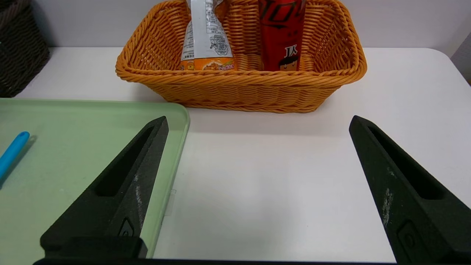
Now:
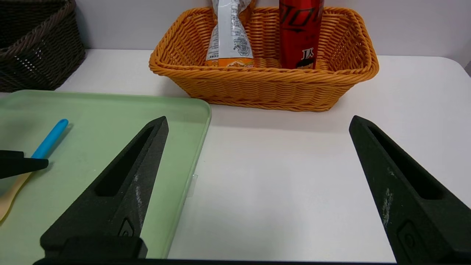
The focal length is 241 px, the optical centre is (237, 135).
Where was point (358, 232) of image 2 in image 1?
[349, 246]
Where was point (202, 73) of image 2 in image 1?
[175, 78]
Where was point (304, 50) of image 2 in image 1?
[287, 47]
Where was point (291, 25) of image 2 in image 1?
[272, 21]
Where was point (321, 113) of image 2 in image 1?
[306, 114]
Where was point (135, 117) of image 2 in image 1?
[106, 125]
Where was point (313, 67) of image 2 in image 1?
[297, 65]
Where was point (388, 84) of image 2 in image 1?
[376, 79]
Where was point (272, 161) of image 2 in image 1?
[256, 170]
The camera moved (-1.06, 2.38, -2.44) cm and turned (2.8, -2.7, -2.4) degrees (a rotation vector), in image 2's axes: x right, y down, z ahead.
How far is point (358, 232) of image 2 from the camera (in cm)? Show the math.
Match in image 1: (349, 246)
Lens distortion: small
Corrected for the turn = (349, 246) rotated by (-2.8, 2.7, 2.4) degrees = (361, 269)
Shift in y = 269 - 232 = 37 px
Pixels from centre = 269 - 135 = 134 px
Depth = (focal length * move down - pixels from centre * move ahead) / shift = (241 * 2.38 - 134 * (-2.44)) / 37 = (573.58 - (-326.96)) / 37 = 900.54 / 37 = 24.3 cm
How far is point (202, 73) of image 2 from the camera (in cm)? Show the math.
Match in image 1: (175, 78)
Lens distortion: small
Corrected for the turn = (175, 78) rotated by (-2.8, 2.7, 2.4) degrees = (190, 89)
Shift in y = 89 - 73 = 16 px
Pixels from centre = 89 - 135 = -46 px
Depth = (focal length * move down - pixels from centre * move ahead) / shift = (241 * 2.38 - (-46) * (-2.44)) / 16 = (573.58 - 112.24) / 16 = 461.34 / 16 = 28.8 cm
